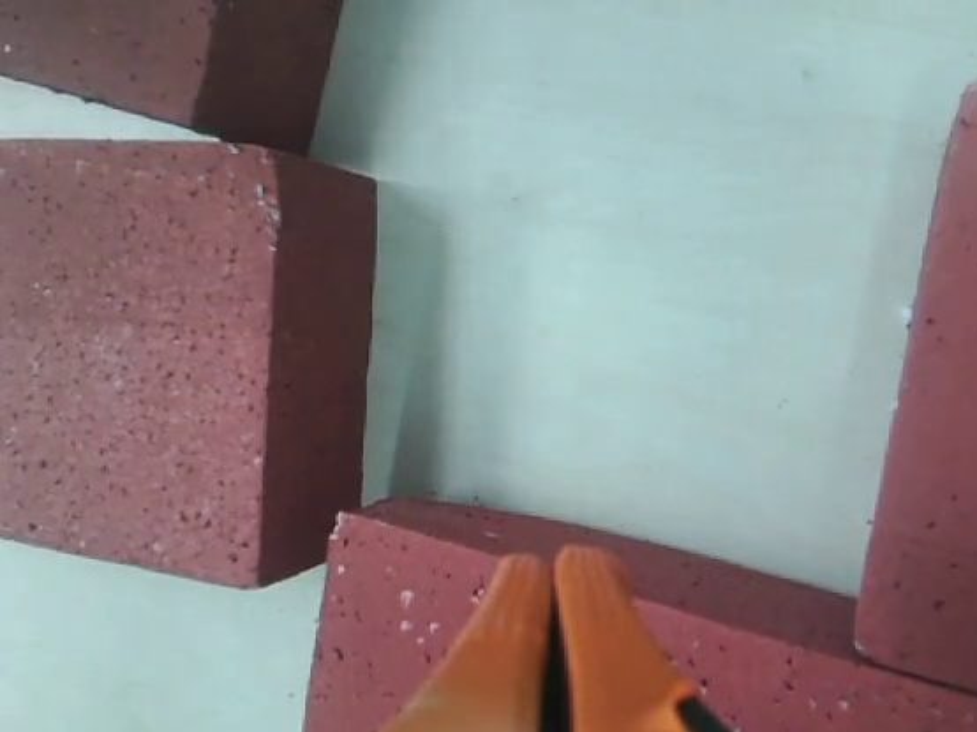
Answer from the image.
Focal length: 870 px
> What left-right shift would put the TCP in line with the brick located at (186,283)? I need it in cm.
9.9 centimetres left.
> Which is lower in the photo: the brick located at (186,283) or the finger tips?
The finger tips.
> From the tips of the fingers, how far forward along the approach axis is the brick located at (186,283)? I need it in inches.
5.1 inches.
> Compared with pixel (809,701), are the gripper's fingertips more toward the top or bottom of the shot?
Top.
